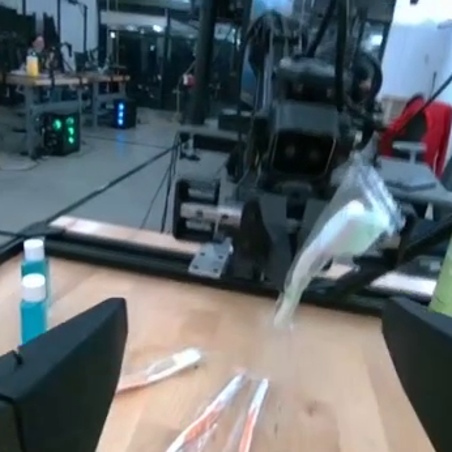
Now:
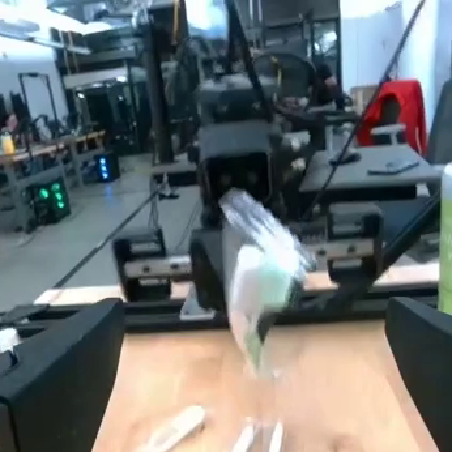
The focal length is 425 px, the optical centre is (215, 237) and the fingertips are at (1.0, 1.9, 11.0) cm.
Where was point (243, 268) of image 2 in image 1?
[348, 217]
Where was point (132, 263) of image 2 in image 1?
[188, 204]
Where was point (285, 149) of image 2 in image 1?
[349, 139]
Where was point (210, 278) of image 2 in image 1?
[255, 235]
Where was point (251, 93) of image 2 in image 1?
[330, 80]
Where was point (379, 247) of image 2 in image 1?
[403, 245]
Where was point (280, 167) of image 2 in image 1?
[339, 153]
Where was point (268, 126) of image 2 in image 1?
[338, 114]
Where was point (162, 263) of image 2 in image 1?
[215, 211]
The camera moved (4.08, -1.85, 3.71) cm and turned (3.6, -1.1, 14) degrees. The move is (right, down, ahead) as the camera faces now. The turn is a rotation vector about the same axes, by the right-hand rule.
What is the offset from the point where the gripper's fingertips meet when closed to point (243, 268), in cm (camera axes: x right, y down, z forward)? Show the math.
Same point in image 1: (348, 217)
Lens distortion: small
Without the rotation = (348, 217) rotated by (-3.6, 1.1, -14) degrees = (351, 211)
Shift in x = 351 - 243 = 108 px
Pixels from centre = 351 - 215 = 136 px
Depth = (focal length * move right - pixels from centre * move ahead) / shift = (425 * 4.08 - 136 * 3.71) / 108 = (1734 - 504.56) / 108 = 1229.44 / 108 = 11.4 cm
Right of the camera = (x - centre x) * depth / focal length = (243 - 215) * 11.4 / 425 = 0.8 cm
Down from the camera = (y - centre y) * depth / focal length = (268 - 237) * 11.4 / 425 = 0.8 cm
Offset = (right, down, depth) - fingertips = (0.8, 0.8, 11.4) - (1.0, 1.9, 11.0) = (-0.2, -1.1, 0.4) cm
Between the fingers? maybe
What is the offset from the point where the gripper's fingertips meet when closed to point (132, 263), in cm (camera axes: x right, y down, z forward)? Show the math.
Same point in image 1: (188, 204)
Lens distortion: small
Without the rotation = (188, 204) rotated by (-3.6, 1.1, -14) degrees = (192, 237)
Shift in x = 192 - 132 = 60 px
Pixels from centre = 192 - 215 = -23 px
Depth = (focal length * move right - pixels from centre * move ahead) / shift = (425 * 4.08 - (-23) * 3.71) / 60 = (1734 - (-85.33)) / 60 = 1819.33 / 60 = 30.3 cm
Right of the camera = (x - centre x) * depth / focal length = (132 - 215) * 30.3 / 425 = -5.9 cm
Down from the camera = (y - centre y) * depth / focal length = (263 - 237) * 30.3 / 425 = 1.9 cm
Offset = (right, down, depth) - fingertips = (-5.9, 1.9, 30.3) - (1.0, 1.9, 11.0) = (-6.9, 0.0, 19.3) cm
Between the fingers? no
